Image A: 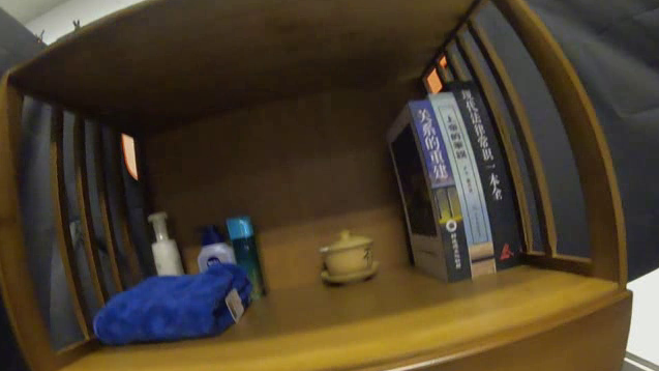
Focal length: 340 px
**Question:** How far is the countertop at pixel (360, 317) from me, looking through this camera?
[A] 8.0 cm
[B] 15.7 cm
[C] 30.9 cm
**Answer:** [C]

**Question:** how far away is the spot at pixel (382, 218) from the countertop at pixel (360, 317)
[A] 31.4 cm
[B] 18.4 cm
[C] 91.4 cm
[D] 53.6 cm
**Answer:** [A]

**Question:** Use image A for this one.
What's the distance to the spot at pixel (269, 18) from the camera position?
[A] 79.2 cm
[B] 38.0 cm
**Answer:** [B]

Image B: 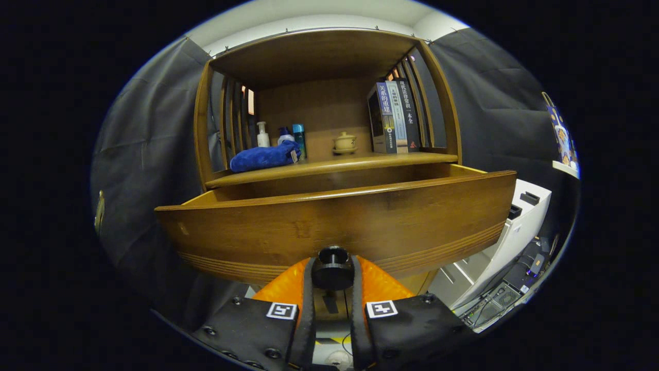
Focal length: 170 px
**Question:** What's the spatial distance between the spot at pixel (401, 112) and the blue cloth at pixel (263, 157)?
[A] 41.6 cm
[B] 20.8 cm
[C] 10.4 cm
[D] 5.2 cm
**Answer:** [A]

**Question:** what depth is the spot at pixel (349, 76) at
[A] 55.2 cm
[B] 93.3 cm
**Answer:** [A]

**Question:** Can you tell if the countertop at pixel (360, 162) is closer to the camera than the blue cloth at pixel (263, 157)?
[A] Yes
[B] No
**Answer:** [A]

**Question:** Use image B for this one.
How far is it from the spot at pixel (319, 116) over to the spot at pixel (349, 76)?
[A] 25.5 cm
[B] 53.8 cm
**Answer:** [A]

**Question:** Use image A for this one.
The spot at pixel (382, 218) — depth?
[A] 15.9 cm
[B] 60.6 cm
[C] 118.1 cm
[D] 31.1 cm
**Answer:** [B]

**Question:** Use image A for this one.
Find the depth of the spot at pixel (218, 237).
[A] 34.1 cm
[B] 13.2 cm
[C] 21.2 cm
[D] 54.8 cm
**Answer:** [D]

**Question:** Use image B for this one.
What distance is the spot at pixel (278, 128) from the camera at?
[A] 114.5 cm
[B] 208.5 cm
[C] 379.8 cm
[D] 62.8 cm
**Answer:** [D]

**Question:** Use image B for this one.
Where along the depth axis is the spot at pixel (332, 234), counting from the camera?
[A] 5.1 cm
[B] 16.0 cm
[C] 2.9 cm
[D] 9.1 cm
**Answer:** [B]

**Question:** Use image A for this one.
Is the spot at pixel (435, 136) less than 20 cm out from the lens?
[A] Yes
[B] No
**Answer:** [B]

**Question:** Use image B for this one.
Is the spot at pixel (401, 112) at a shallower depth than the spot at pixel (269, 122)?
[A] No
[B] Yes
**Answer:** [B]

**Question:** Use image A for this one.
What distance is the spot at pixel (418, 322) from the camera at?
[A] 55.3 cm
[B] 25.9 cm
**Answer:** [B]

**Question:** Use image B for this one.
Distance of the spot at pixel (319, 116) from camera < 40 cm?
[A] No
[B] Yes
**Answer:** [A]

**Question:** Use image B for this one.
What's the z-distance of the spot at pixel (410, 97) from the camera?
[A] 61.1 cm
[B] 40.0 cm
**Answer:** [B]

